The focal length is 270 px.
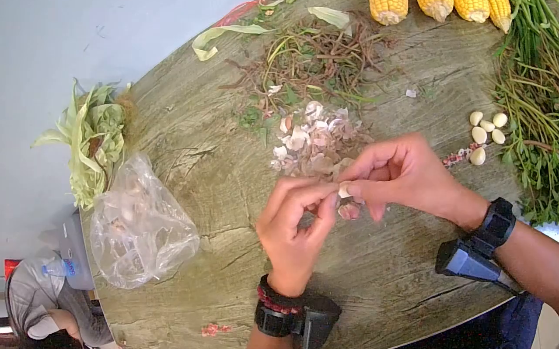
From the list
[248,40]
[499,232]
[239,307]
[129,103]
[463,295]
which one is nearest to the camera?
[499,232]

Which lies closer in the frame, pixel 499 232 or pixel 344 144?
pixel 499 232

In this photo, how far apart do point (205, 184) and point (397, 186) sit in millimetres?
284

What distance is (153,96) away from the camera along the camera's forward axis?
1.619 ft

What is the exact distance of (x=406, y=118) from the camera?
0.297 meters

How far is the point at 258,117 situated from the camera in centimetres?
38.0

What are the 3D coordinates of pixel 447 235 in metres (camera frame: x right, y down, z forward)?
(0.190, 0.074, 0.262)

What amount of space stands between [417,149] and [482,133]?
11.2cm

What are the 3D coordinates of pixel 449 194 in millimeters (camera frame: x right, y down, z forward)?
(158, 20, 217)

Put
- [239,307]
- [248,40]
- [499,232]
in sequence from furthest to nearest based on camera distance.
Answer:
[248,40] > [239,307] > [499,232]

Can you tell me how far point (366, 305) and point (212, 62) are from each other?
44.9 centimetres

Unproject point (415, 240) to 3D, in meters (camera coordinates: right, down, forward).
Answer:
(0.154, 0.079, 0.278)

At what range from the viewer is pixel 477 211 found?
20.8 centimetres

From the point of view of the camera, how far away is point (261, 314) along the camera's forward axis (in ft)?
0.932

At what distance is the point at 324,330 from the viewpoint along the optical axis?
0.287 metres

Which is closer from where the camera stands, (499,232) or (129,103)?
(499,232)

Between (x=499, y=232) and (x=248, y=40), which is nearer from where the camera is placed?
(x=499, y=232)

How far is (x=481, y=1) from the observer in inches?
8.67

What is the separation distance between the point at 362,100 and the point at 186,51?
1.202 ft

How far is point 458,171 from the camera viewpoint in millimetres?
264

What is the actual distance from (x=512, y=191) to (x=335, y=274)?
24.5cm

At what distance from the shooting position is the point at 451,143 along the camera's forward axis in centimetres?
27.1

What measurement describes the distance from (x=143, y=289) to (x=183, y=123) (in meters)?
0.328
